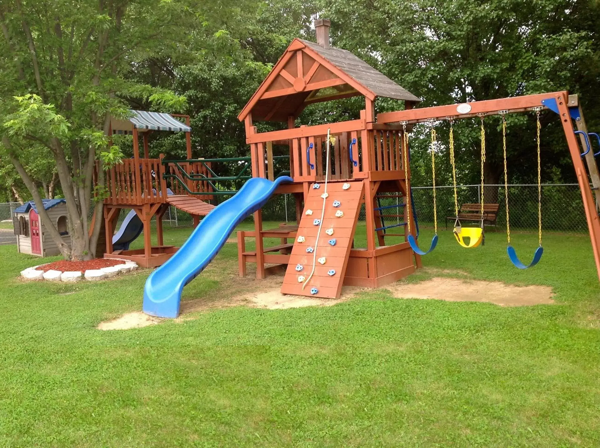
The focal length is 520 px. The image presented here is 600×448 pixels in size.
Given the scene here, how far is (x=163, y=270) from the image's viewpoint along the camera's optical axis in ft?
25.7

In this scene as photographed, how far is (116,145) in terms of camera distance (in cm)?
1105

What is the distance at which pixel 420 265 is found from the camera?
32.1 feet

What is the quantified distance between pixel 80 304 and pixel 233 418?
4827mm

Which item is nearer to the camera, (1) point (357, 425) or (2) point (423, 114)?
(1) point (357, 425)

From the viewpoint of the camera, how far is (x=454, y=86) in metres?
15.8

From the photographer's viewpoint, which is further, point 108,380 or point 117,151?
point 117,151

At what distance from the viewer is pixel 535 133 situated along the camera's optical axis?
15.2m

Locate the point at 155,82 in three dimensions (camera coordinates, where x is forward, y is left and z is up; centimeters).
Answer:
(2127, 593, 580)

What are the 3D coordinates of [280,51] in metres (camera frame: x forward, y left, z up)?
(20.94, 0.77, 6.96)

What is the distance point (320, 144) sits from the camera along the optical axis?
8.96 m

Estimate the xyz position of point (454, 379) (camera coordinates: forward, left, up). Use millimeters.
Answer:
(4242, -1265, -1272)

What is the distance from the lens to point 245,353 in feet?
16.7

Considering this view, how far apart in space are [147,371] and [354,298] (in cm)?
338

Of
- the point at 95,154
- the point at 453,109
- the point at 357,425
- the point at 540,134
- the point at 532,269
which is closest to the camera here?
the point at 357,425

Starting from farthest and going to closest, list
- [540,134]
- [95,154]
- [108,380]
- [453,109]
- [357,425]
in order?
[540,134] → [95,154] → [453,109] → [108,380] → [357,425]

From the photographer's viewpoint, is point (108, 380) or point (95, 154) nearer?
point (108, 380)

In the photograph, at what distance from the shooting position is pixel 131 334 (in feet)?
19.6

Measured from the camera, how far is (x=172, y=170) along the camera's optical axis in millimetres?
12992

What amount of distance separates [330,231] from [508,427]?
481cm

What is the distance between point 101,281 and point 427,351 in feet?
22.5

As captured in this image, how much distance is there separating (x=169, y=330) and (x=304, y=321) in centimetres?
159

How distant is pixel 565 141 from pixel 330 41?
8627 mm
